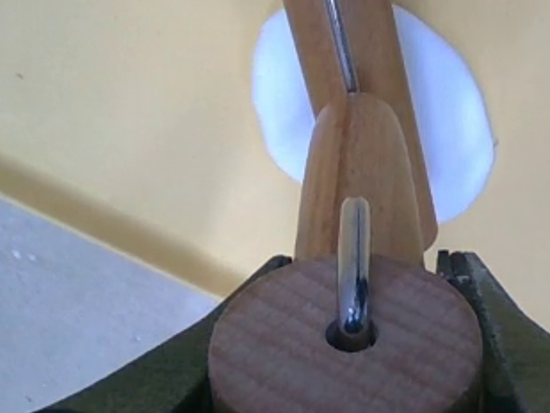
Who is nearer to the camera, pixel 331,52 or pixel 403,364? pixel 403,364
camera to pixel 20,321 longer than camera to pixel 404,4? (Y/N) Y
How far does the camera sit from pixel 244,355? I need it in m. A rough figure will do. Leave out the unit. 0.09
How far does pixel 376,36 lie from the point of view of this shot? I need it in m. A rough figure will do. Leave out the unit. 0.20
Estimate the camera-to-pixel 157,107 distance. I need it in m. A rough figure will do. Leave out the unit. 0.27
